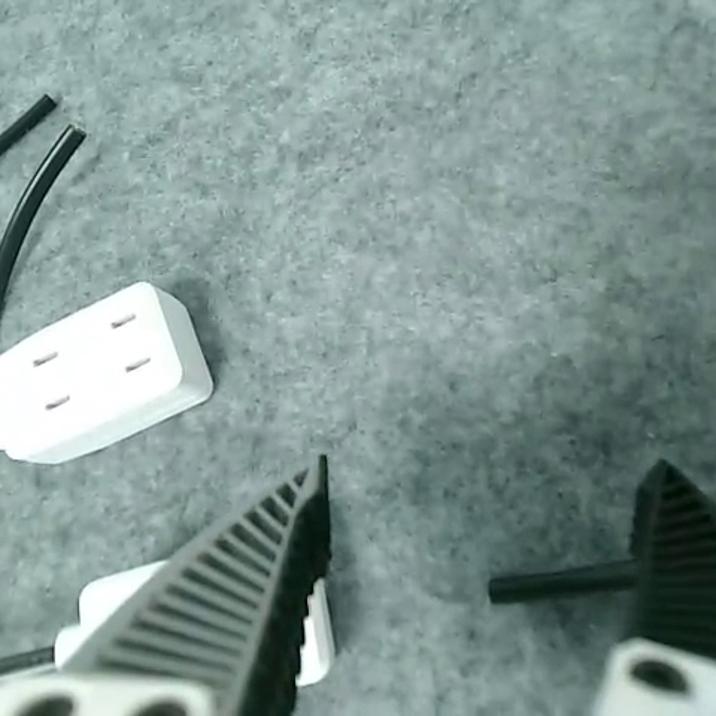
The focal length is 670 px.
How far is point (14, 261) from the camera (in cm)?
19.5
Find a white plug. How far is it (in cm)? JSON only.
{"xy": [114, 369], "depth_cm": 16.0}
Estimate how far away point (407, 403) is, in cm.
16.3
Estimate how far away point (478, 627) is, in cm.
14.7
